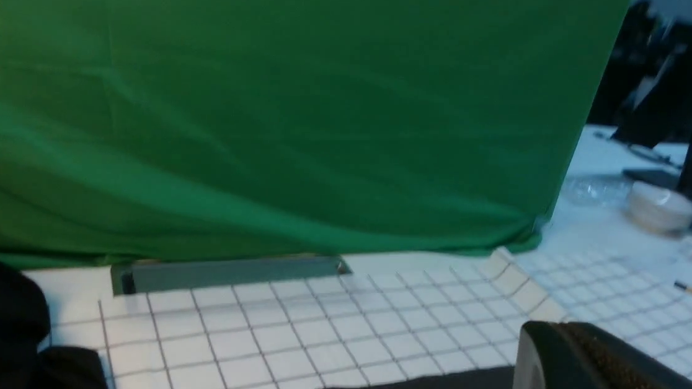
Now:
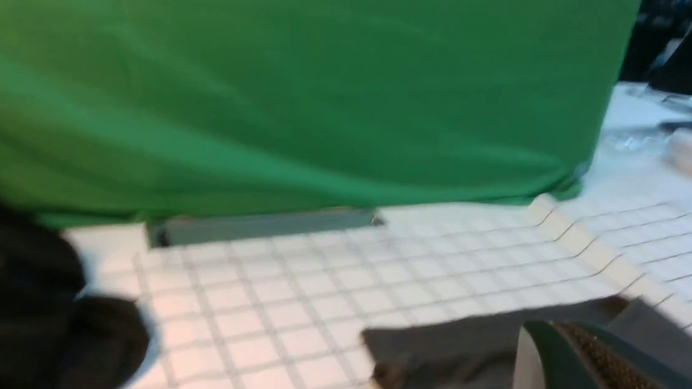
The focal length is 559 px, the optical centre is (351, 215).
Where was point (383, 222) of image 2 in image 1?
[346, 271]
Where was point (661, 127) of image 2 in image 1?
[623, 175]
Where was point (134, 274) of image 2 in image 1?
[96, 322]
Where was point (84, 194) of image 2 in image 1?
[51, 237]
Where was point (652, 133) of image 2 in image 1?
[612, 183]
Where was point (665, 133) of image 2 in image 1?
[625, 183]
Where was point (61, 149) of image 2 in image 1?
[31, 195]
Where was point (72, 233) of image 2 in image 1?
[36, 276]
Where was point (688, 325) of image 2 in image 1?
out of view
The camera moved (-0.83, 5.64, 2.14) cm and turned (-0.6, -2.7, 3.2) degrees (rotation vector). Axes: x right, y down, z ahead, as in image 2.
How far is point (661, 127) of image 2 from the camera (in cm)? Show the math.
Same point in image 1: (623, 175)
Lens distortion: small
Corrected for the turn = (623, 175) rotated by (0.6, 2.7, -3.2) degrees = (654, 152)
Shift in y = 152 − 127 = 25 px
Pixels from centre = 152 − 215 = -63 px
Depth = (focal length × move down − pixels from centre × move ahead) ÷ shift = (559 × 5.64 − (-63) × 2.14) ÷ 25 = (3152.76 − (-134.82)) ÷ 25 = 3287.58 ÷ 25 = 131.5 cm
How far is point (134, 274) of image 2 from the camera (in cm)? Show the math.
Same point in image 1: (96, 322)
Lens distortion: small
Corrected for the turn = (96, 322) rotated by (0.6, 2.7, -3.2) degrees = (134, 327)
Shift in y = 327 − 274 = 53 px
Pixels from centre = 327 − 215 = 112 px
Depth = (focal length × move down − pixels from centre × move ahead) ÷ shift = (559 × 5.64 − 112 × 2.14) ÷ 53 = (3152.76 − 239.68) ÷ 53 = 2913.08 ÷ 53 = 55.0 cm
